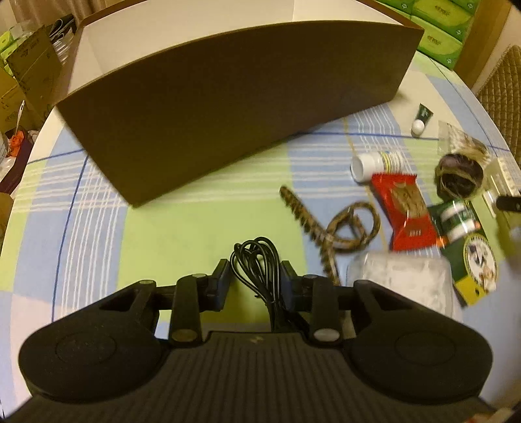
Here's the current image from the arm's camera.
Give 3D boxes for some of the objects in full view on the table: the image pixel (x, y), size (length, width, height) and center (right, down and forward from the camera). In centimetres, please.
brown hair clip: [329, 243]; [8.2, 6.0, 2.6]; [5.8, 0.7, 17.6] cm
red snack packet: [405, 207]; [6.9, 5.0, 2.8]; [12.4, 0.0, 18.1] cm
white pill bottle: [363, 166]; [4.7, 2.1, 2.6]; [10.7, -3.8, 20.0] cm

